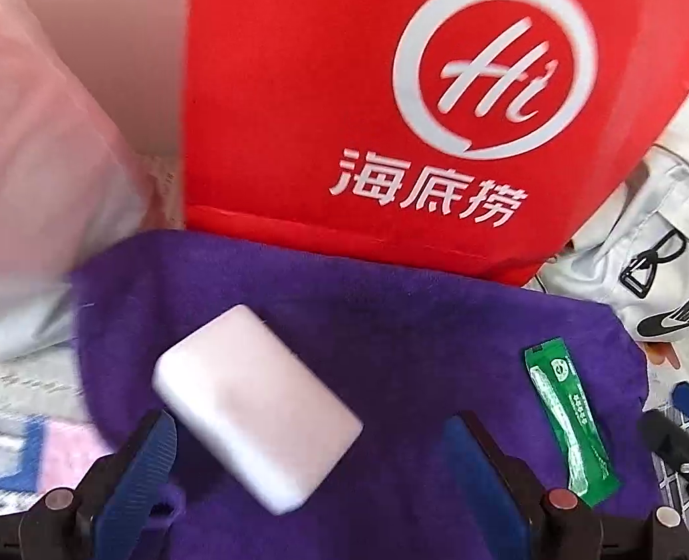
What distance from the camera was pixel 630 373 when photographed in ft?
0.805

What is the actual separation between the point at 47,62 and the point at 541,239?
0.255m

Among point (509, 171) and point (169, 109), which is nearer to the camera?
point (509, 171)

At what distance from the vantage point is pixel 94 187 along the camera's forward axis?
0.145 metres

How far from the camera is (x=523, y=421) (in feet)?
0.754

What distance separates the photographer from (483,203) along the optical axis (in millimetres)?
193

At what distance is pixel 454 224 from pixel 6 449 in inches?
9.92

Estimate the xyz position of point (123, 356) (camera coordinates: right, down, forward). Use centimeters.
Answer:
(-8.9, 3.0, 14.5)

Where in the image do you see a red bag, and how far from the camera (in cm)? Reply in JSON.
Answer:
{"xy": [384, 45], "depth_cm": 12.3}

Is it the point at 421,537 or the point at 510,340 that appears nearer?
the point at 421,537

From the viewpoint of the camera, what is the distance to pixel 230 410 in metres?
0.148

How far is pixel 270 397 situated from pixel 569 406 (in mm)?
211

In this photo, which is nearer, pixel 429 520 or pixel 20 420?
pixel 20 420

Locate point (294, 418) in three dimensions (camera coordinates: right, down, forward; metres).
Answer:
(-0.020, 0.056, 0.157)

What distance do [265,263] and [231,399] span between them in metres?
0.072

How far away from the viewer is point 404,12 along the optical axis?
0.112 m

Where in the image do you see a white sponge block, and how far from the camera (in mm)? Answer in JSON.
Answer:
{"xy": [256, 408], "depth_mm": 153}

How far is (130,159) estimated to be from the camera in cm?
16.8

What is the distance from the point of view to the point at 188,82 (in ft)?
0.427
